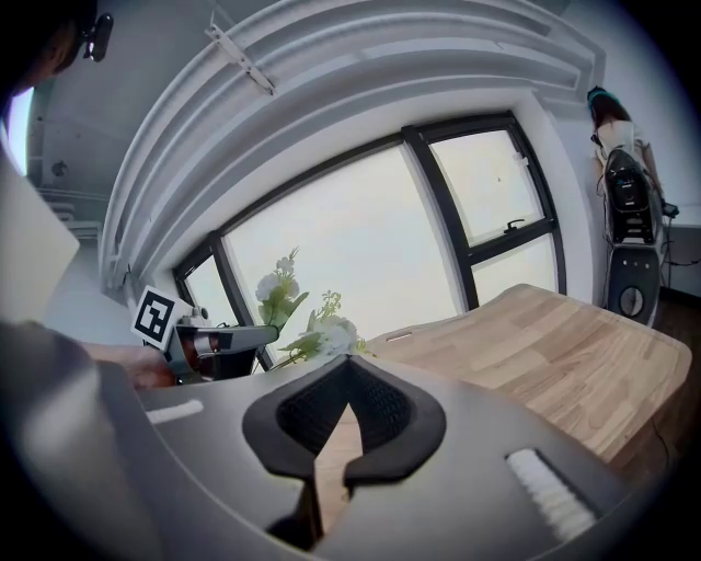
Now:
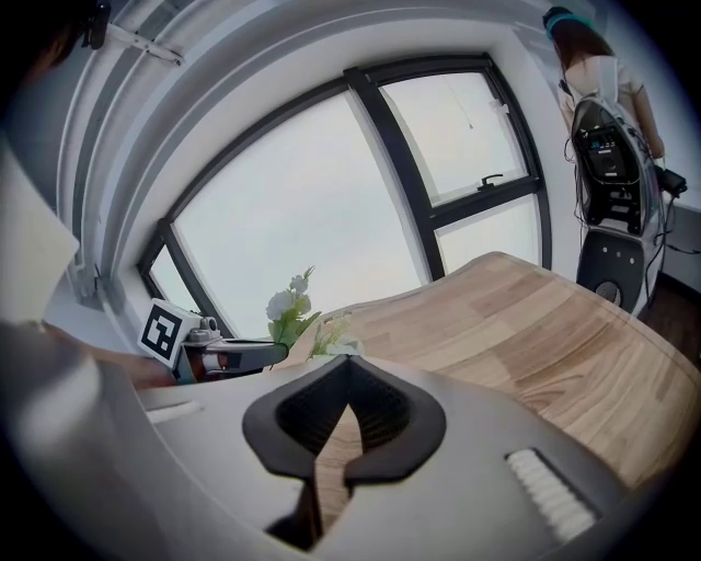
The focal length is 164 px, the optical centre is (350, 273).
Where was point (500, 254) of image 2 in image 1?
[525, 286]
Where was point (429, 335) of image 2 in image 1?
[486, 343]
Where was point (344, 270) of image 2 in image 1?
[391, 298]
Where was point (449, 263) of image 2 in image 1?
[481, 295]
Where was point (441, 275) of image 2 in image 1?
[477, 305]
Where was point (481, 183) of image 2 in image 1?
[506, 227]
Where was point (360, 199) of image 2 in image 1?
[410, 238]
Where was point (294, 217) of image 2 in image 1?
[351, 249]
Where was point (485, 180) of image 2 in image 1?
[510, 224]
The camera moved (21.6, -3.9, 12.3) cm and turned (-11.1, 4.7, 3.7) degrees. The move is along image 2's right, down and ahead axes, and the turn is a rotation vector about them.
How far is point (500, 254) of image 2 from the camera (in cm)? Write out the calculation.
Match in image 1: (525, 286)
Lens distortion: too large to triangulate
Estimated depth ≈ 49.3 cm
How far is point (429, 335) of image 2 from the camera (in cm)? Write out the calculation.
Match in image 1: (486, 343)
Lens distortion: too large to triangulate
Estimated depth ≈ 35.5 cm
